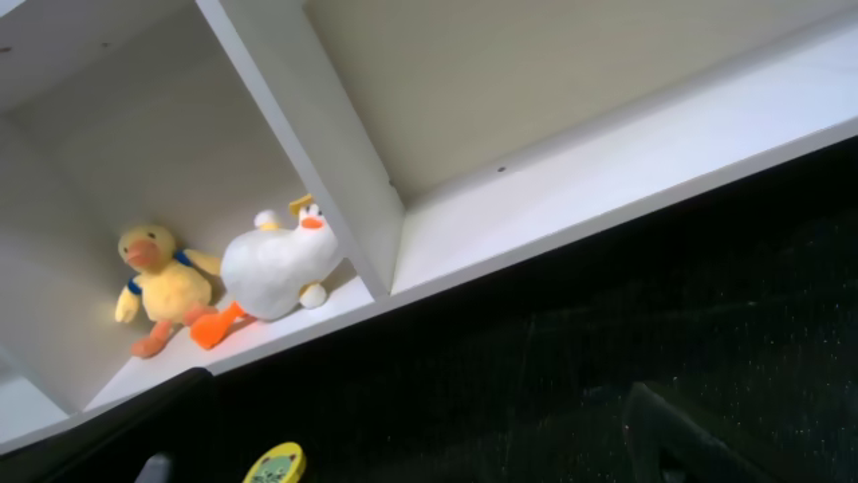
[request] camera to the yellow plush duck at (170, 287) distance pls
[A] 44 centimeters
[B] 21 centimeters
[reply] A
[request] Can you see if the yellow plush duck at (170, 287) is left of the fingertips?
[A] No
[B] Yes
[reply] B
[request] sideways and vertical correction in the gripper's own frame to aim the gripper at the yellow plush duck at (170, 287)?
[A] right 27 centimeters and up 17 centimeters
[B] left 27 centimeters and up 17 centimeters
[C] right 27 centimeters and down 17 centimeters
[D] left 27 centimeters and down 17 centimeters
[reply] D
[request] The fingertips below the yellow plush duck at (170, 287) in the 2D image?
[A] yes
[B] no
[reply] A
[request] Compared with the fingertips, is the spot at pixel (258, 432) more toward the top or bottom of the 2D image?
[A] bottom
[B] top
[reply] A
